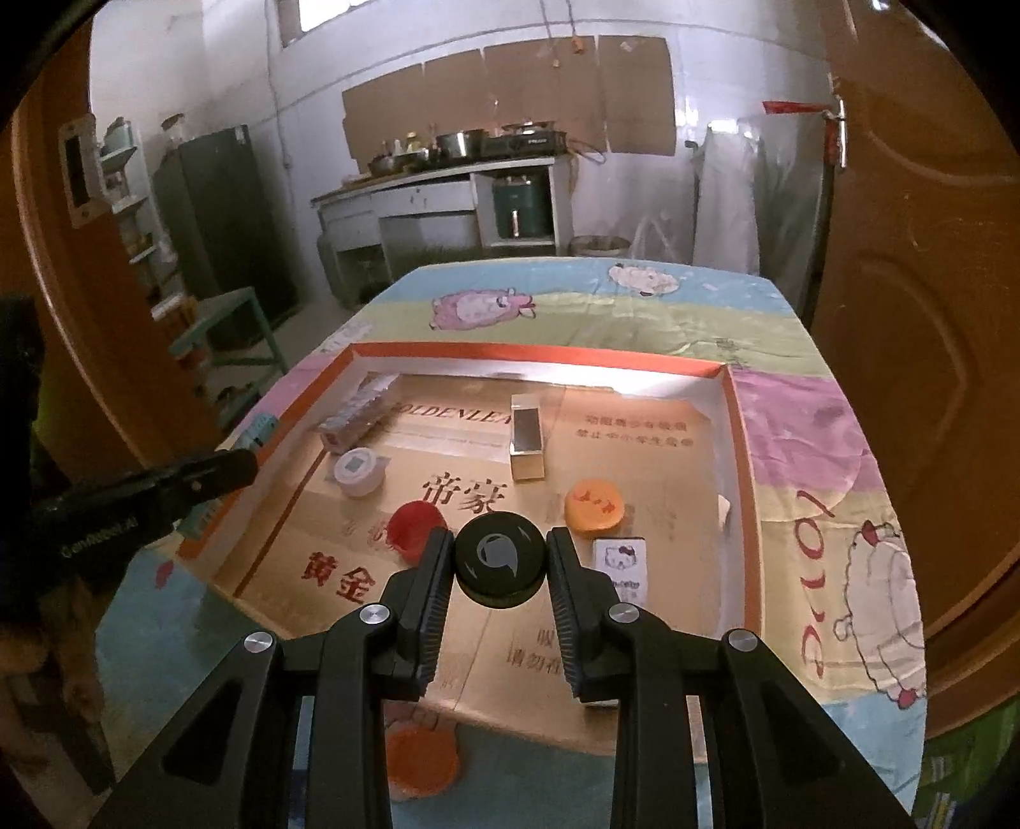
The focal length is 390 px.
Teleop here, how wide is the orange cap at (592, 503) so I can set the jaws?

3.0 centimetres

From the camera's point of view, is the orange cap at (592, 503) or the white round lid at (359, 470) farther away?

The white round lid

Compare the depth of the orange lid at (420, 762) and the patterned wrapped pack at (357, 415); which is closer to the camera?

The orange lid

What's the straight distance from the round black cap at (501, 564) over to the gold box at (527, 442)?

10.5 centimetres

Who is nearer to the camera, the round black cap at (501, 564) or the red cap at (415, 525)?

The round black cap

